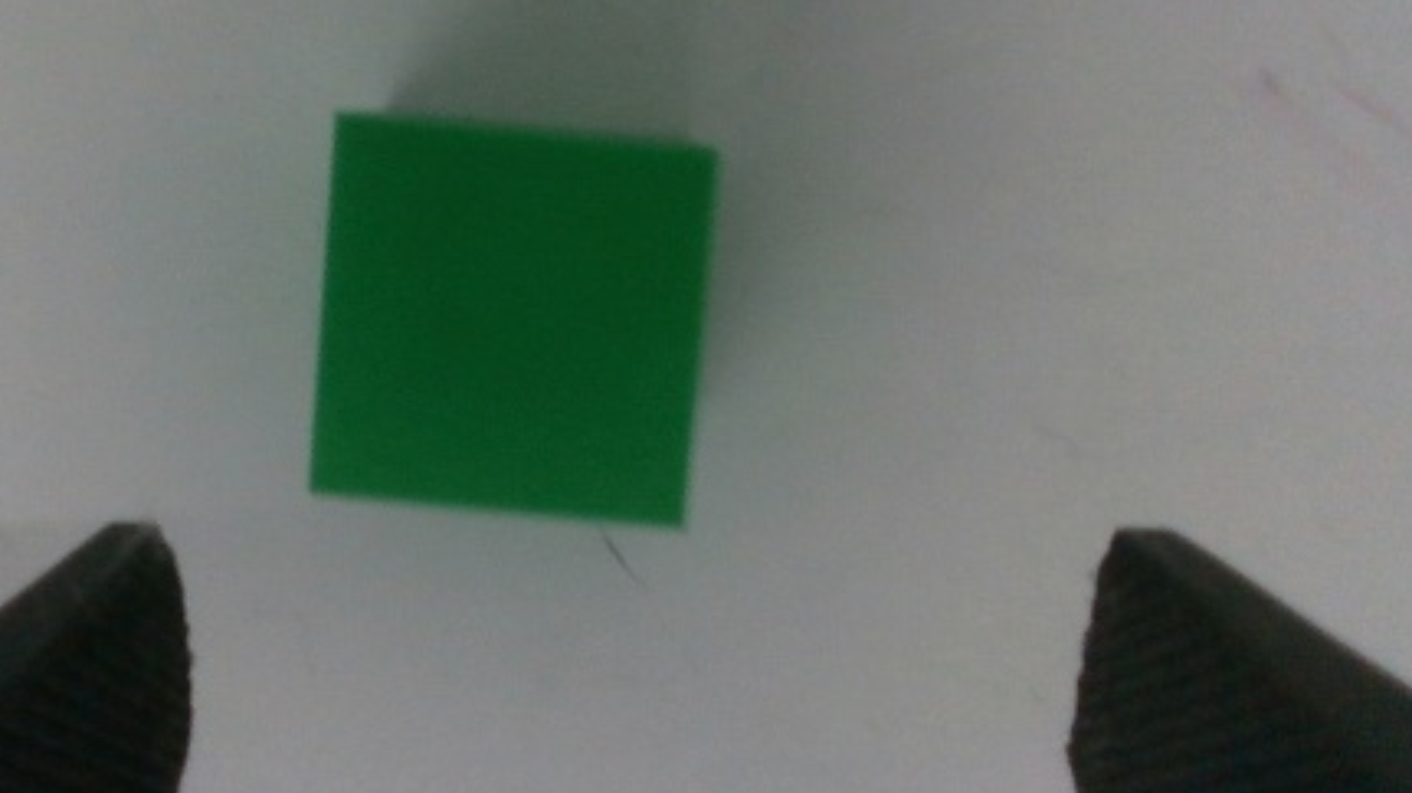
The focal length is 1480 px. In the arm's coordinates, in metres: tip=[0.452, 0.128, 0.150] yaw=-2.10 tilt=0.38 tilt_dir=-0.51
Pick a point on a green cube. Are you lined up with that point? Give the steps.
Green cube: at (512, 303)
Spot straight below the gripper: (603, 508)
Error right in the picture ~ -0.012 m
Error up in the picture ~ 0.026 m
Picture right, in the arm's axes = (cos(yaw), sin(yaw)) = (cos(-2.10), sin(-2.10)) = (-0.505, -0.863)
Picture up, in the arm's axes = (-sin(yaw), cos(yaw)) = (0.863, -0.505)
Move = error right * picture right + error up * picture up = -0.012 * (-0.505, -0.863) + 0.026 * (0.863, -0.505) = (0.028, -0.003) m
New position = tip + move = (0.452, 0.128) + (0.028, -0.003) = (0.480, 0.125) m
Length of the move = sqrt(0.028**2 + (-0.003)**2) = 0.028 m
Lined up (within 0.02 m)? 0.028 >= 0.02, so no
